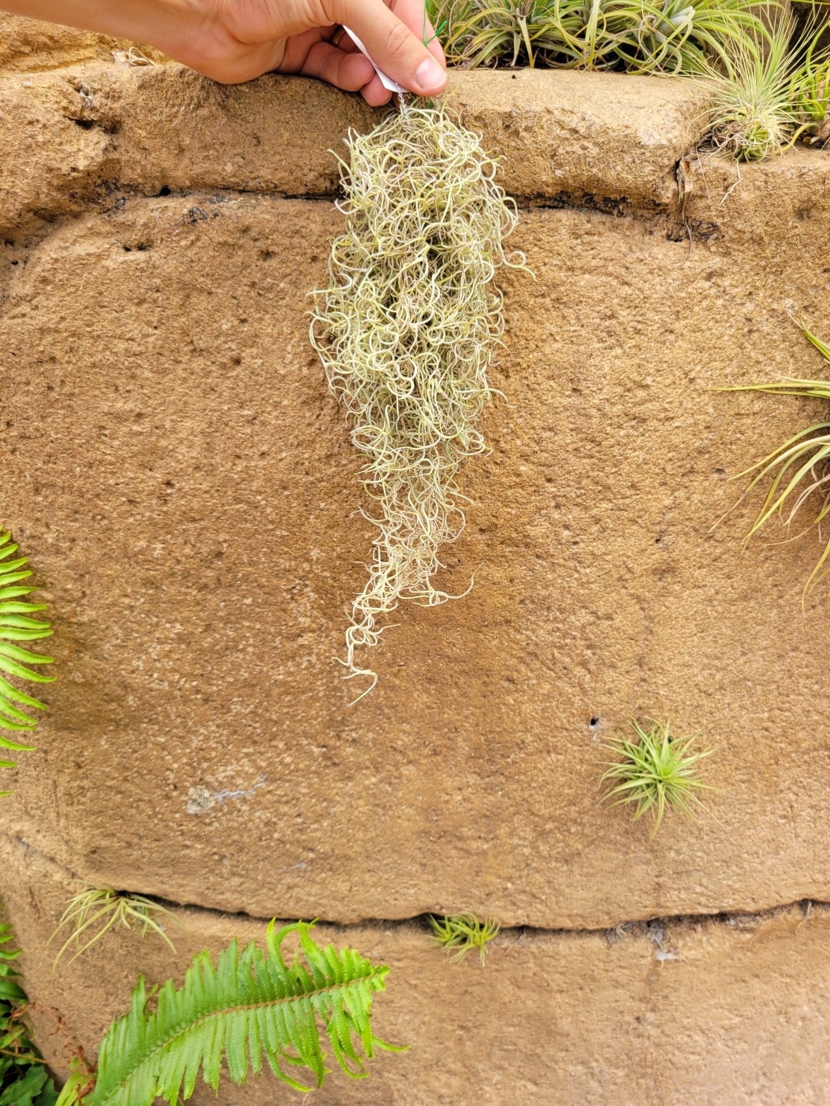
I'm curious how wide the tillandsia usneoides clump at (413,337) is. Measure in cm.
roughly 8.5 cm
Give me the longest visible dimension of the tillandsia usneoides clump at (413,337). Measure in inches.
roughly 10.7 in
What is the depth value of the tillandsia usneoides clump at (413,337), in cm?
roughly 38.7 cm
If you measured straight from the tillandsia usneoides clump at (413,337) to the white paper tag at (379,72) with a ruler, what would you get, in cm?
roughly 11.7 cm
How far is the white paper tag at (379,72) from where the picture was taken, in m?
roughly 0.381 m
